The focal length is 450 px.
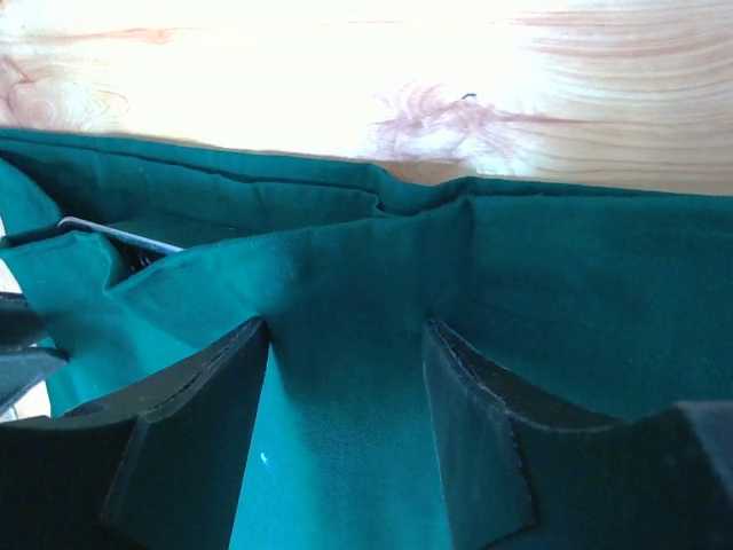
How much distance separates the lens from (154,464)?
0.067 m

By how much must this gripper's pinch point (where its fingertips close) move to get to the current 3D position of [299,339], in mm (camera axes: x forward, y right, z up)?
(3, -15, -4)

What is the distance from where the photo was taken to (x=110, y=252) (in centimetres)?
17.9

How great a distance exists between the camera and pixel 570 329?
12.3 cm

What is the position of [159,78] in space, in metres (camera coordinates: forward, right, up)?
(0.203, -0.093, 0.089)

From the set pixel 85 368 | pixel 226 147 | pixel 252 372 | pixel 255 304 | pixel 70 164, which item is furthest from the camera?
pixel 70 164

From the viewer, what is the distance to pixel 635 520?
39 mm

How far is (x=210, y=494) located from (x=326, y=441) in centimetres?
7.8

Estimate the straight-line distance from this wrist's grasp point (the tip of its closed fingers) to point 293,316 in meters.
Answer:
0.017

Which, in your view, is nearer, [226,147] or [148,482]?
[148,482]

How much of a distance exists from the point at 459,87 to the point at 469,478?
0.337 feet

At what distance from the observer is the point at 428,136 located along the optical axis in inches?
5.43

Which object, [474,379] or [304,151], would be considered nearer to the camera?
[474,379]

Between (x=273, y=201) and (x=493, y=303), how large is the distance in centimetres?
9.3

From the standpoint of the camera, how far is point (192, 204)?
0.205 metres

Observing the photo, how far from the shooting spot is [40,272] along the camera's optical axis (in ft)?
0.656

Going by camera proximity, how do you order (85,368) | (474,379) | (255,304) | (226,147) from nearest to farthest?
(474,379), (255,304), (226,147), (85,368)

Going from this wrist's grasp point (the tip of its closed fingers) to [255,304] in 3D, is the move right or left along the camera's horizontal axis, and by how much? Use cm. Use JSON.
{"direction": "left", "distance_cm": 3.0}

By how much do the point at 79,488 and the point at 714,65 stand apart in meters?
0.139

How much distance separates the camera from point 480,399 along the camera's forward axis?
0.265ft

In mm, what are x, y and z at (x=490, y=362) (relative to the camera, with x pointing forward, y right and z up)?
(104, 30, -21)

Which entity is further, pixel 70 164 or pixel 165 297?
pixel 70 164

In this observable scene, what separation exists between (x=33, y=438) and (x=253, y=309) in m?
0.108

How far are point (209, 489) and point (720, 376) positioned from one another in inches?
4.79

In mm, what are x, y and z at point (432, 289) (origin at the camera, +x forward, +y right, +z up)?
(136, 21, -5)

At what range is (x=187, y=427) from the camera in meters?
0.080

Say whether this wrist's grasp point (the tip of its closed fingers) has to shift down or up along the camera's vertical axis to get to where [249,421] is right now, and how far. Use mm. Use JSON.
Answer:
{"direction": "down", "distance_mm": 22}
